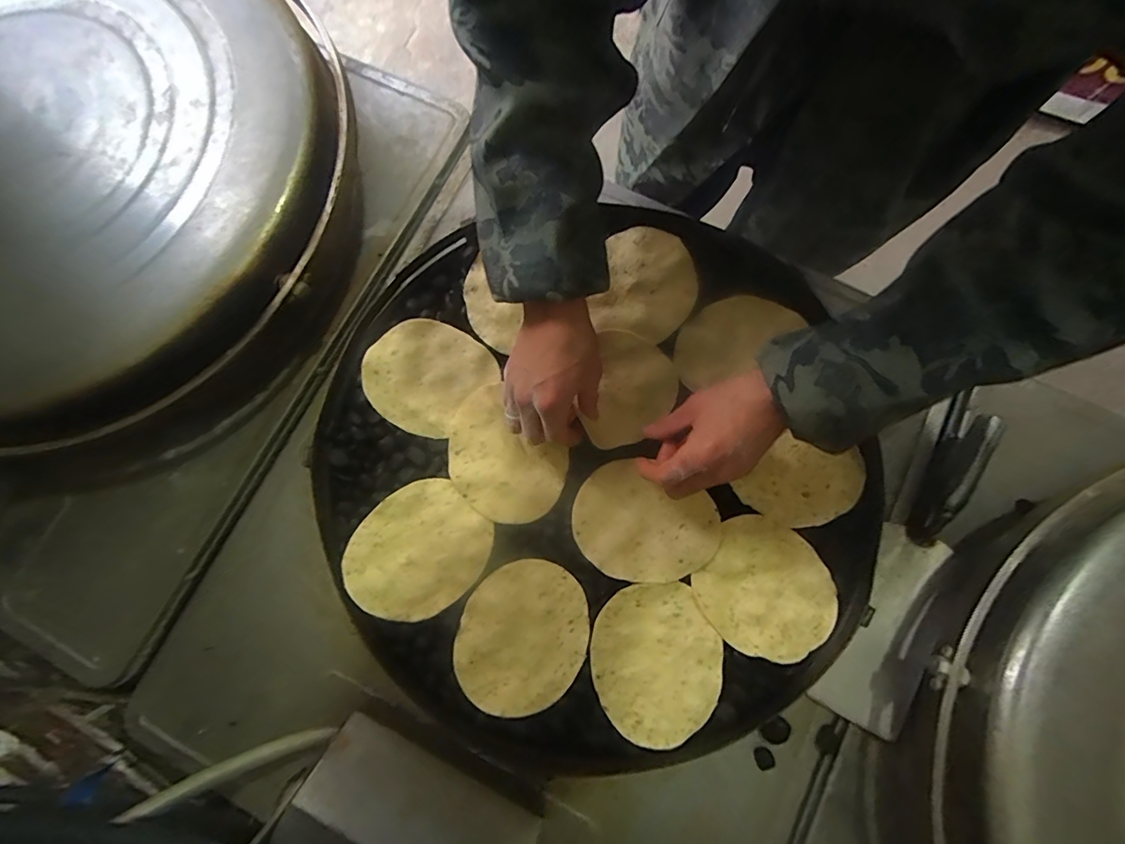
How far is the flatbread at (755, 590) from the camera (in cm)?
45.2
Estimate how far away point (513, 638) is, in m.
0.448
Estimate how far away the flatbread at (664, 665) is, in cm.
44.0
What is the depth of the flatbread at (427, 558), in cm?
45.8
